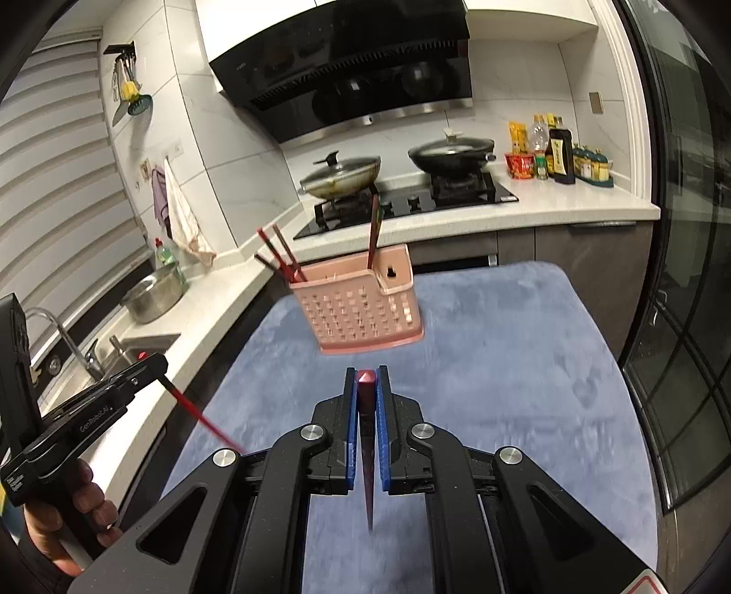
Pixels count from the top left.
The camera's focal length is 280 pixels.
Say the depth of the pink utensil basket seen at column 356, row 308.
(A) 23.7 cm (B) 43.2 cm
B
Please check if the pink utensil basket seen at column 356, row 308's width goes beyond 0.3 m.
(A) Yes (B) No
B
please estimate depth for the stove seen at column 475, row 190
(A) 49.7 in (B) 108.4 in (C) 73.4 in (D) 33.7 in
D
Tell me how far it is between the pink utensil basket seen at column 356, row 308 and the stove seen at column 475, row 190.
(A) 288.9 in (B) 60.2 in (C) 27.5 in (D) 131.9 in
C
